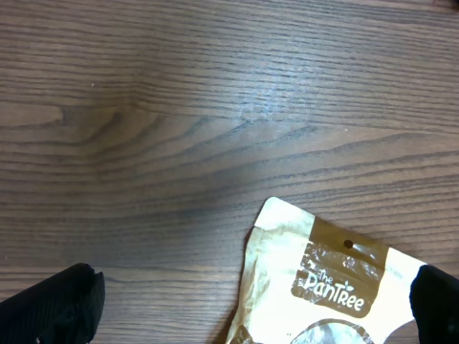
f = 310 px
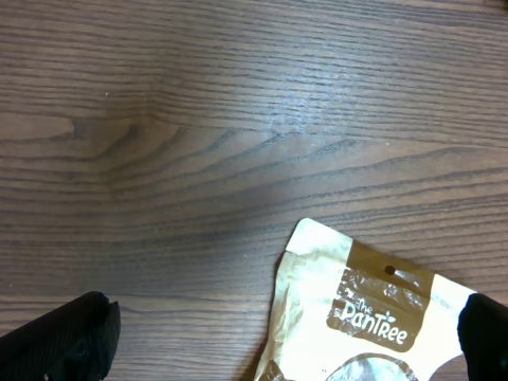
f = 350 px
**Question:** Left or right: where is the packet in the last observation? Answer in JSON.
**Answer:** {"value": "right"}

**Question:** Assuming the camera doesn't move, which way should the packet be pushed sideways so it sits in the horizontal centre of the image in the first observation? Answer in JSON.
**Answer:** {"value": "left"}

